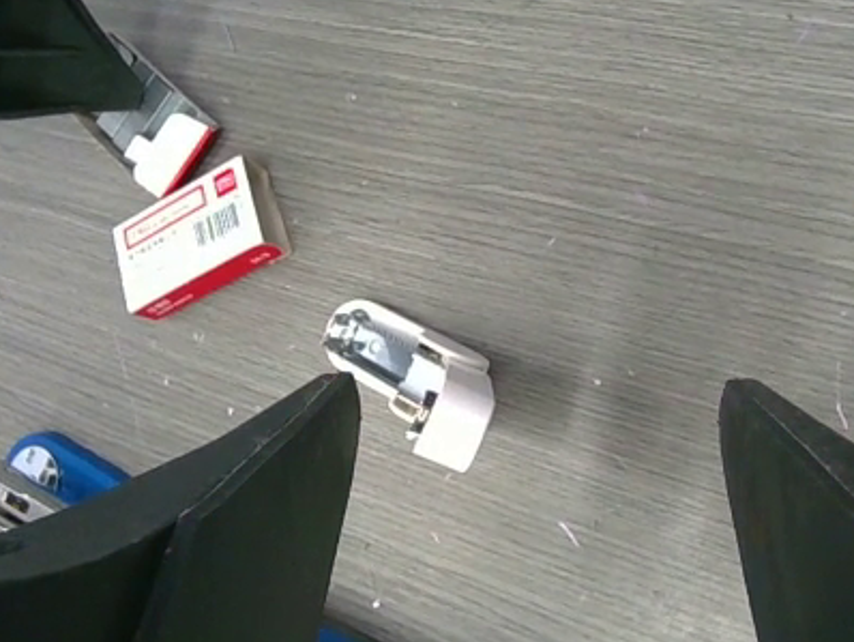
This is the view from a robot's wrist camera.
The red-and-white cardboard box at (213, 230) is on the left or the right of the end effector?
Should be left.
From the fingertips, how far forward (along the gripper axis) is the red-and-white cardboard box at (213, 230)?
Something like 0.142 meters.
